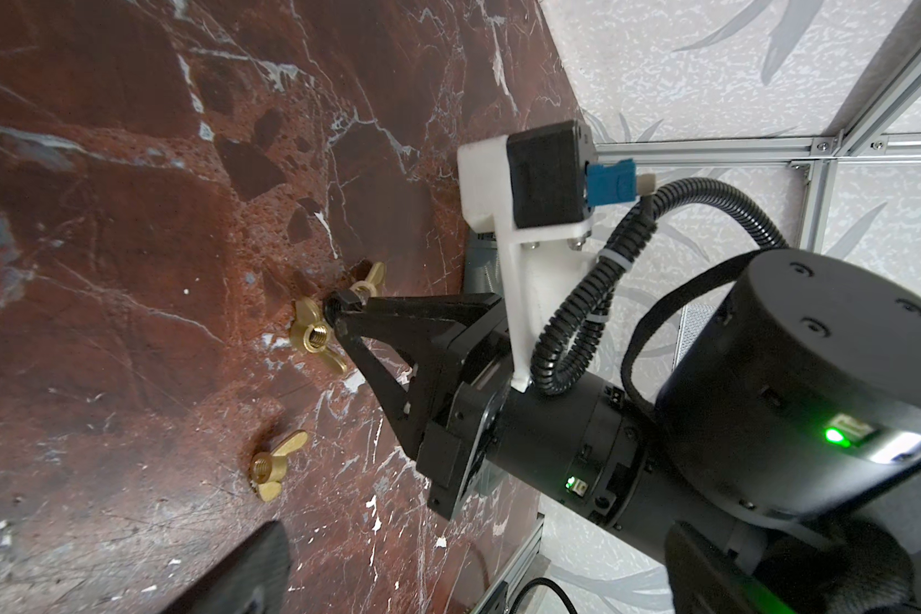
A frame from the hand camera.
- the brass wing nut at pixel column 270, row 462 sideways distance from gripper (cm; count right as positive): -11
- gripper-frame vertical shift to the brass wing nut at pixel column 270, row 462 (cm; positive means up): -5
